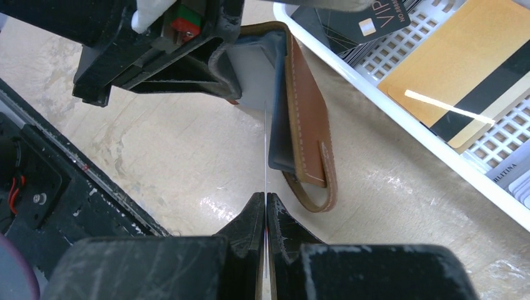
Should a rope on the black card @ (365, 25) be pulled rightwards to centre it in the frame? no
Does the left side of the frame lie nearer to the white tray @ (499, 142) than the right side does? no
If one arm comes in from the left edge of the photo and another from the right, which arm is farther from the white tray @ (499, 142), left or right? left
